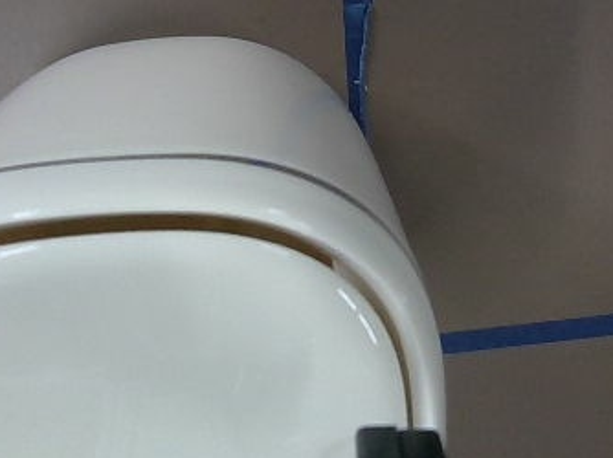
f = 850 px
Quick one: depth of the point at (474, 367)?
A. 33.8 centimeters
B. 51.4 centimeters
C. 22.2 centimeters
A

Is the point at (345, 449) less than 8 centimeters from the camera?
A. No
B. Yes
A

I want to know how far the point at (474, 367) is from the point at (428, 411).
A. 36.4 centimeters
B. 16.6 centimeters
B

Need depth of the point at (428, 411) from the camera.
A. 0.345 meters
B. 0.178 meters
B

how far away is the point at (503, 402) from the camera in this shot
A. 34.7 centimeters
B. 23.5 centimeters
A

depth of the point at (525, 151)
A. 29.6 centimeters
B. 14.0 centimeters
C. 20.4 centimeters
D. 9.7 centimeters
A

